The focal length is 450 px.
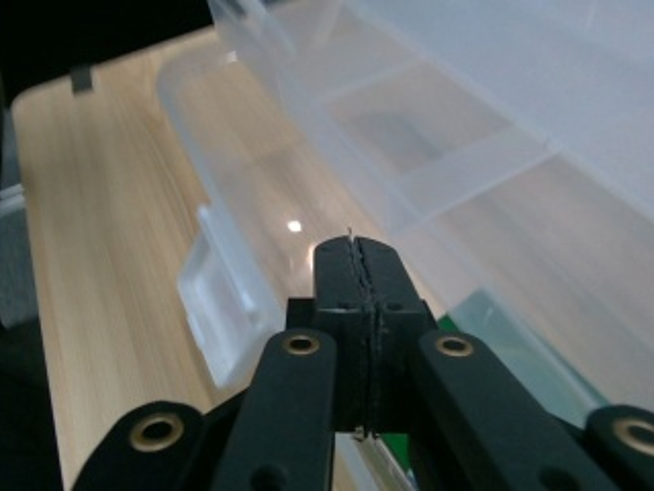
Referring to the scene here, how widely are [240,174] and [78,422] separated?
0.667ft

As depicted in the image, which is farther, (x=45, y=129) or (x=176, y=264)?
(x=45, y=129)

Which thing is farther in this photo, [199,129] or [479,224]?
[199,129]

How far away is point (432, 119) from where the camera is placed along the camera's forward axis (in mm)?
370

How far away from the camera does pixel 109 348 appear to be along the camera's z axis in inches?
10.64

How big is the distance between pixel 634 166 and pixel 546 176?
0.061 metres

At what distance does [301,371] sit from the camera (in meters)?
0.066

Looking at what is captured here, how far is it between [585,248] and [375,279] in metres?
0.254

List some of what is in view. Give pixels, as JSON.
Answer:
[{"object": "green packet", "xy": [399, 447]}]

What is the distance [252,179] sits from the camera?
35.1cm

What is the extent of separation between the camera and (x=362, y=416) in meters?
0.085

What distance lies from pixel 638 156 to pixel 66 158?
1.509 feet

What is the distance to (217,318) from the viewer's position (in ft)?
0.700

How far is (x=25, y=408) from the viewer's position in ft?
0.899

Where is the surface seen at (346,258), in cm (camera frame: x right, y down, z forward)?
(0.5, 0.3, 11.2)

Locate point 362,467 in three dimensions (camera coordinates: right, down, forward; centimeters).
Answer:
(1.8, 11.0, 22.0)

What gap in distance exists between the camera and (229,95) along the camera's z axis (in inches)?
16.64
